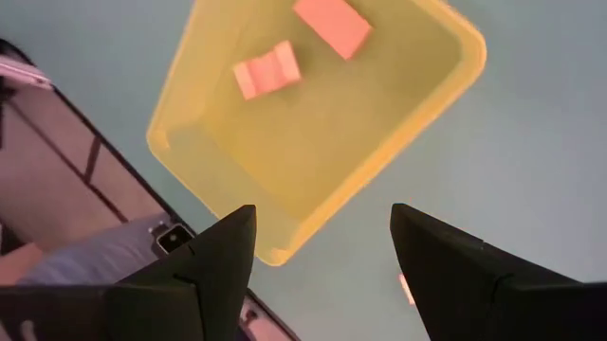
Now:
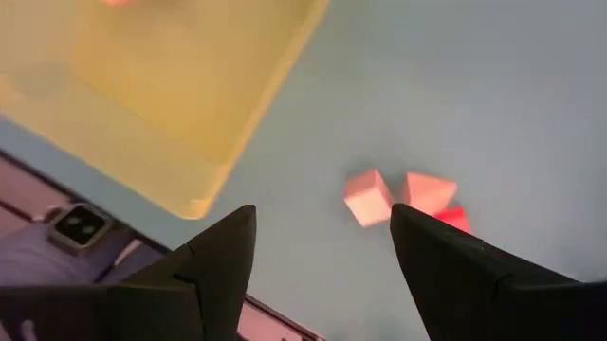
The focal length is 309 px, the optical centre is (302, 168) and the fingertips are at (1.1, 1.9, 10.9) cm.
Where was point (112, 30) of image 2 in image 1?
[243, 109]
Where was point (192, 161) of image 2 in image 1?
[278, 214]
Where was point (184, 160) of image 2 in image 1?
[272, 212]
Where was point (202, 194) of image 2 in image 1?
[283, 245]
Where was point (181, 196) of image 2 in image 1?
[266, 243]
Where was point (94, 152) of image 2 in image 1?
[210, 197]
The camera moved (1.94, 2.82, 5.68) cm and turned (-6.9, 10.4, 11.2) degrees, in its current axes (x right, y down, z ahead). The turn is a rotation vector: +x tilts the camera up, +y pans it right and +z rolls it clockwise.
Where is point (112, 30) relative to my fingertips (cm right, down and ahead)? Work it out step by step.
Match in image 1: (243, 109)
Lens distortion: small
Corrected for the turn = (243, 109) rotated by (6.9, -10.4, -11.2) degrees = (164, 85)
Disparity in y = 85 - 30 = 55 px
Pixels from centre = 85 - 168 = -83 px
Depth = (focal length · move down - pixels from centre · move ahead) / disparity = (309 · 2.82 - (-83) · 5.68) / 55 = (871.38 - (-471.44)) / 55 = 1342.82 / 55 = 24.4 cm
Right of the camera ≈ -15.2 cm
Down from the camera ≈ -11.0 cm
From the fingertips = (right, down, depth) - fingertips = (-15.2, -11.0, 24.4) - (1.1, 1.9, 10.9) = (-16.3, -12.9, 13.5) cm
If I closed now, would that point be between the fingertips? no
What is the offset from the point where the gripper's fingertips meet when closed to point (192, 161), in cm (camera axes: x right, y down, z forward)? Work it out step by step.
Match in image 1: (278, 214)
Lens distortion: small
Corrected for the turn = (278, 214) rotated by (6.9, -10.4, -11.2) degrees = (227, 187)
Disparity in x = 227 - 192 = 35 px
Pixels from centre = 227 - 302 = -75 px
Depth = (focal length · move right - pixels from centre · move ahead) / disparity = (309 · 1.94 - (-75) · 5.68) / 35 = (599.46 - (-426)) / 35 = 1025.46 / 35 = 29.3 cm
Right of the camera ≈ -10.6 cm
Down from the camera ≈ -0.6 cm
From the fingertips = (right, down, depth) - fingertips = (-10.6, -0.6, 29.3) - (1.1, 1.9, 10.9) = (-11.7, -2.5, 18.4) cm
If I closed now, would that point be between the fingertips? no
